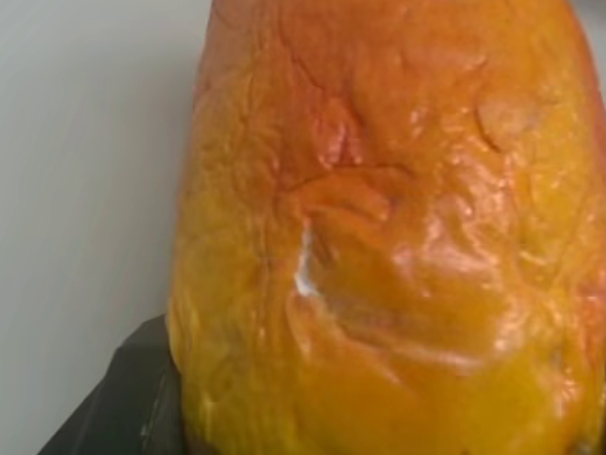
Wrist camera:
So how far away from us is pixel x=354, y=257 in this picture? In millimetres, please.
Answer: 61 millimetres
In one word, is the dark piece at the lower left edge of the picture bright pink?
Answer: No
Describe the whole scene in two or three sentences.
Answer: A large, glossy orange-and-yellow object with a wrinkled surface, resembling a mango or papaya, fills most of the view. A small whitish mark shows near its middle. Behind it is a plain pale grey surface, and a dark piece, likely part of the gripper, sits at the lower left.
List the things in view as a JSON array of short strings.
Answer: ["wrinkled orange-yellow fruit-like object", "dark gripper part", "pale grey surface"]
